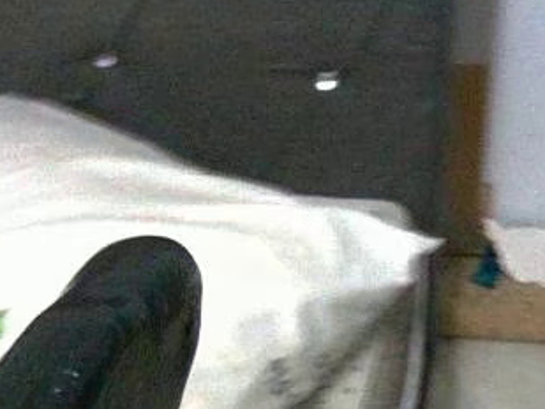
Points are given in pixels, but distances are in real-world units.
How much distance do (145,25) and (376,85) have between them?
0.287 metres

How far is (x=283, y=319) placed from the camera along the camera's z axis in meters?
0.586

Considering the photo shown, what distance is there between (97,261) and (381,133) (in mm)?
810

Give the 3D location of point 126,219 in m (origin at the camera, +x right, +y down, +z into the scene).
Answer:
(-0.122, 0.014, 0.633)

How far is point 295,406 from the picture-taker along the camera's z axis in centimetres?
64.7

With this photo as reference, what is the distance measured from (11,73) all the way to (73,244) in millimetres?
460

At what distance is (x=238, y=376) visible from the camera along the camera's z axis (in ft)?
1.848

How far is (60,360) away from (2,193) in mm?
655

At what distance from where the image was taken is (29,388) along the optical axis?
0.068 metres

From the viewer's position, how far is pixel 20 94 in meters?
1.006

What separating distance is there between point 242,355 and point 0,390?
509mm

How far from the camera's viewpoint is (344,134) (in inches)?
35.34

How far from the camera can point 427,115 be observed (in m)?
0.858

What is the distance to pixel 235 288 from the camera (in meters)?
0.585

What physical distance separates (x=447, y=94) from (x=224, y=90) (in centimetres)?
27.5

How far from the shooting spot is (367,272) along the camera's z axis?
0.638 meters

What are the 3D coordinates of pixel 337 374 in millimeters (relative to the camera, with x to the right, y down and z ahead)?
(63, 164, 679)

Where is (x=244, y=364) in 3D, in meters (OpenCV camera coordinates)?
(-0.022, 0.126, 0.566)

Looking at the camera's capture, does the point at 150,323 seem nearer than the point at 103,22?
Yes
